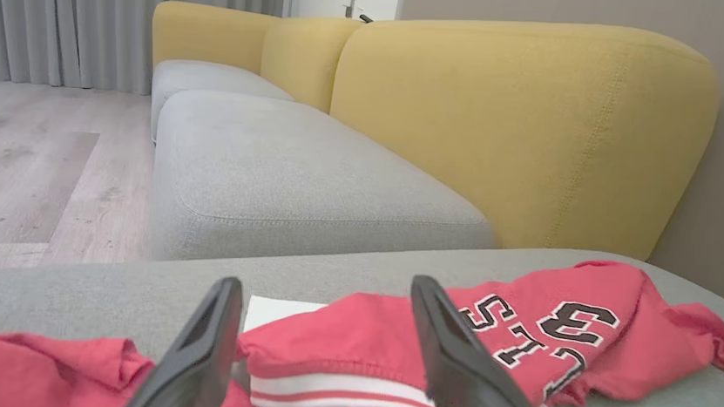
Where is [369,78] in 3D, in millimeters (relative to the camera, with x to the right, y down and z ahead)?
(22, -381, 1370)

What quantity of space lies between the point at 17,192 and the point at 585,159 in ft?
5.005

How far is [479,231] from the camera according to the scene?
0.763 meters

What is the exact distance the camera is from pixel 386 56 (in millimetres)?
1291

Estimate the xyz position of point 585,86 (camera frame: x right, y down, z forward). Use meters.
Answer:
(0.348, -0.181, 0.720)

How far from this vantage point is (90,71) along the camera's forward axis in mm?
3044

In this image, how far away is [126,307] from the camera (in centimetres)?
27.3

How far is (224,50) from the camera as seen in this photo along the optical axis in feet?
8.700

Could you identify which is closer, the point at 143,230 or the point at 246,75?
the point at 143,230

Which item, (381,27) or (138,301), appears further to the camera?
(381,27)

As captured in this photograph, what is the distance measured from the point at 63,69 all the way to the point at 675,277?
11.993 feet

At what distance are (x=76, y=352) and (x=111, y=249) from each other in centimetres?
99.5

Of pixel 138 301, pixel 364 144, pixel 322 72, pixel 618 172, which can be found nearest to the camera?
pixel 138 301

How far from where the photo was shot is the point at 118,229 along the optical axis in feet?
3.712

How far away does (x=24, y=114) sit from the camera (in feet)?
6.841

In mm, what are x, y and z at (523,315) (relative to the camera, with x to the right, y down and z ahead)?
(120, 84, 320)

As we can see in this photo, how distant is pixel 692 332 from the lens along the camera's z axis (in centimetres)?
36.7

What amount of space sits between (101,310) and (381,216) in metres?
0.454

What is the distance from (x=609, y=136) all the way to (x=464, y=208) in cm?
24.2

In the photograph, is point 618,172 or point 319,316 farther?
point 618,172

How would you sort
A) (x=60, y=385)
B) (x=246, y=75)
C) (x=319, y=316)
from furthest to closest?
1. (x=246, y=75)
2. (x=319, y=316)
3. (x=60, y=385)

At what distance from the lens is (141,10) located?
3.068 metres

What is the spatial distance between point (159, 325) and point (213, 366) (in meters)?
0.213
